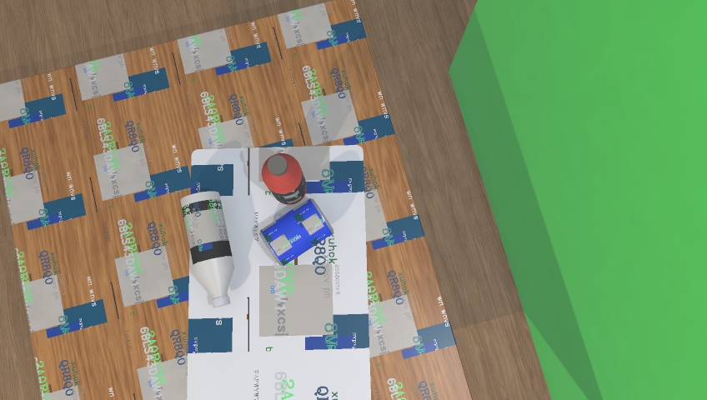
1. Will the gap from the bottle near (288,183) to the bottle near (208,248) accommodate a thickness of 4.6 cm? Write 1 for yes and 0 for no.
1
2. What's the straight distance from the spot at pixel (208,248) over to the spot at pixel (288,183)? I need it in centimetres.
18.6 cm.
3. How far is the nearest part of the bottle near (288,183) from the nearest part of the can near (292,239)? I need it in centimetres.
1.3 cm.
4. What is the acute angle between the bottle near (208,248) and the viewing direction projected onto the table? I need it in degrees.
14 deg.
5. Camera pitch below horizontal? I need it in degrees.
80 deg.
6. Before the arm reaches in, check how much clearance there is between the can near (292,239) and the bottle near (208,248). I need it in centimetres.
5.5 cm.
